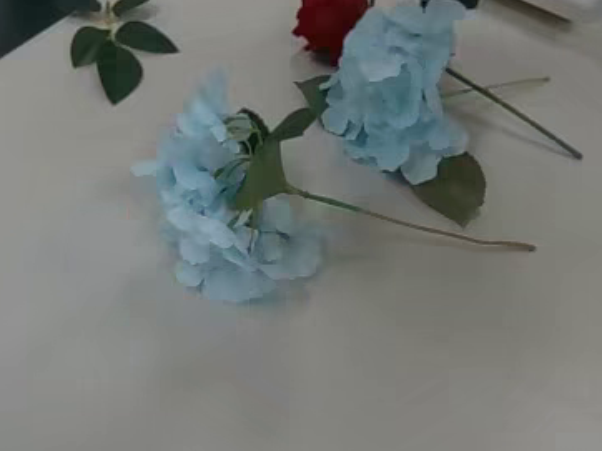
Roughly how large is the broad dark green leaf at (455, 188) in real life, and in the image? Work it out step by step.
Actual span ≈ 5.2 cm
Edge pixels: (439, 169), (476, 212)
Apparent span = √((476 - 439)² + (212 - 169)²) = 57 px
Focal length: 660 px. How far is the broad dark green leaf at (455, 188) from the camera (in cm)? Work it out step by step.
Depth = focal length × actual span / apparent span = 660 × 5.2 / 57 = 60.2 cm
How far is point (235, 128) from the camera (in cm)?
45.9
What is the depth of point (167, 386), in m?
0.414
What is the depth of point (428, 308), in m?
0.494
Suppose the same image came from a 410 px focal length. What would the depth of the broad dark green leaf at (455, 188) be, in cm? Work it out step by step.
Depth = focal length × actual span / apparent span = 410 × 5.2 / 57 = 37.4 cm
